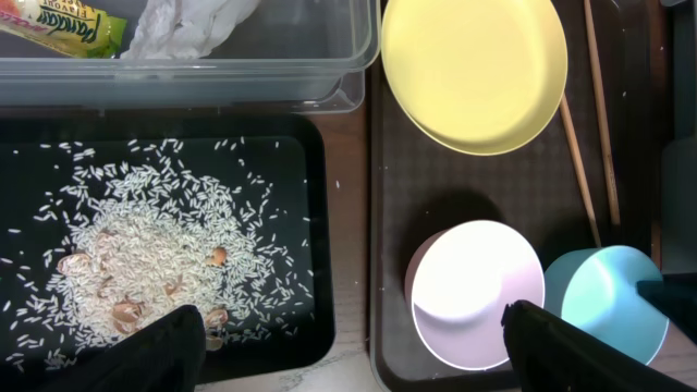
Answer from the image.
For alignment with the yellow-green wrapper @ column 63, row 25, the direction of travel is left.
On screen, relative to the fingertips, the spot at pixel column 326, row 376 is lower.
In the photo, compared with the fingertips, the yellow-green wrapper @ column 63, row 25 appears higher.
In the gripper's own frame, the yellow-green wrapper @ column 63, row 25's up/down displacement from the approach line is 7.2 cm up.
